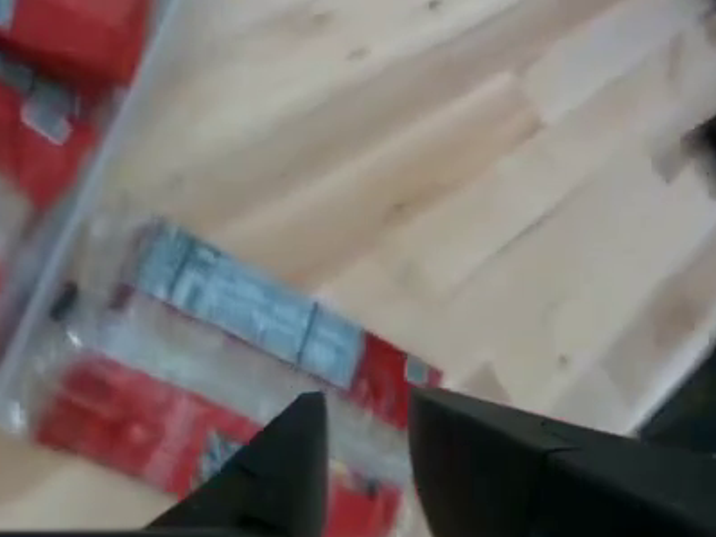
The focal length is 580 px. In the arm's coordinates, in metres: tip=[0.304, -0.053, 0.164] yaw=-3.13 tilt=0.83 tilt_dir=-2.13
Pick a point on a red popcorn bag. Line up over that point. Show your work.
Red popcorn bag: at (74, 27)
Going straight down, the gripper lands at: (147, 464)
Error right in the image ≈ -0.055 m
Error up in the image ≈ 0.149 m
Image right, in the arm's axes = (cos(yaw), sin(yaw)) = (cos(-3.13), sin(-3.13)) = (-1.000, -0.012)
Image up, in the arm's axes = (-sin(yaw), cos(yaw)) = (0.012, -1.000)
Move = error right * image right + error up * image up = -0.055 * (-1.000, -0.012) + 0.149 * (0.012, -1.000) = (0.057, -0.148) m
New position = tip + move = (0.304, -0.053) + (0.057, -0.148) = (0.361, -0.201) m
Distance to move = sqrt(0.057^2 + (-0.148)^2) = 0.159 m
Lined up before moving (within 0.02 m)? 0.159 >= 0.02, so no
